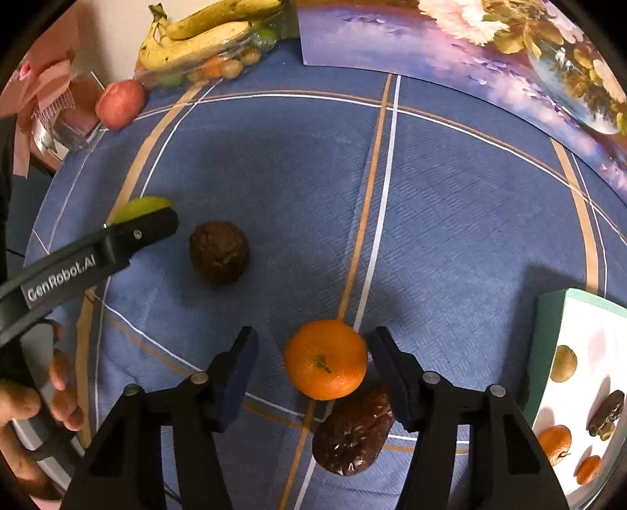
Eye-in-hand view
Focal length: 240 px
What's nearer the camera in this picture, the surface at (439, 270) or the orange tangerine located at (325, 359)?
The orange tangerine located at (325, 359).
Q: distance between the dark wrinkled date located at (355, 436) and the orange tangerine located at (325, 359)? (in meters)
0.041 meters.
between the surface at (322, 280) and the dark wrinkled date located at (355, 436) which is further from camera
The surface at (322, 280).
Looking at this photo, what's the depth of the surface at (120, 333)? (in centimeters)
14.1 centimeters.
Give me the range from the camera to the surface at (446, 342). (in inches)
4.5 inches.
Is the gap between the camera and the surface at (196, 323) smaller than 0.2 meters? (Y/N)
Y.
